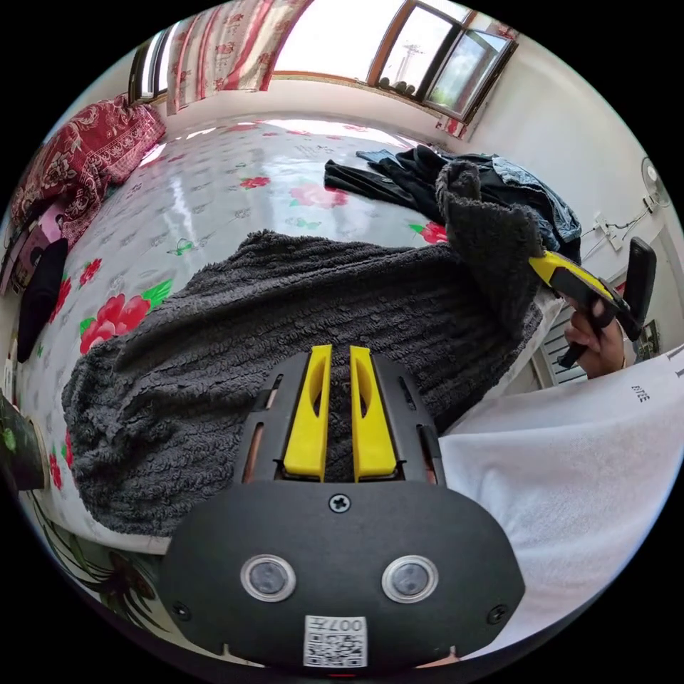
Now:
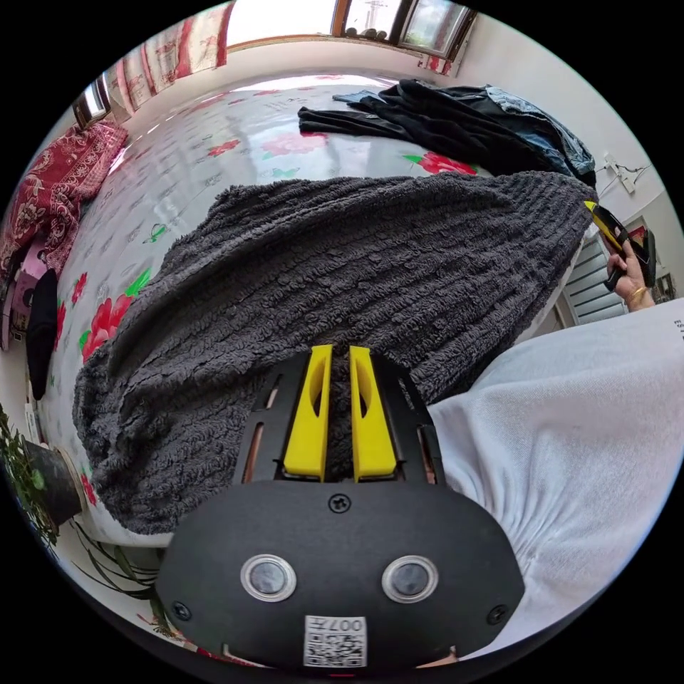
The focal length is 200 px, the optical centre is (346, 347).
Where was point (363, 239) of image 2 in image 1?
[367, 300]
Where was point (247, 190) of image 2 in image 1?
[278, 238]
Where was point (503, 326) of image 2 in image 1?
[474, 381]
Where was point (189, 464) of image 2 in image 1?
[188, 471]
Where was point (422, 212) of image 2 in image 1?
[417, 281]
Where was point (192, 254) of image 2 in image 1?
[221, 283]
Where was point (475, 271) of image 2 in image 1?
[455, 335]
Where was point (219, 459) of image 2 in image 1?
[222, 470]
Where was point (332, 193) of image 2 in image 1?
[347, 256]
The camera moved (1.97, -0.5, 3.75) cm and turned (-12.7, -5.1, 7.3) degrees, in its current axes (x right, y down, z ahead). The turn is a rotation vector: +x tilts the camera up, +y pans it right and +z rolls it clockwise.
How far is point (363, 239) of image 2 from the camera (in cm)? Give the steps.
Same point in image 1: (367, 300)
Lens distortion: too large to triangulate
Estimated depth: about 18.8 cm
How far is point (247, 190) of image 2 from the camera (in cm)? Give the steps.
Same point in image 1: (278, 238)
Lens distortion: too large to triangulate
Estimated depth: about 16.6 cm
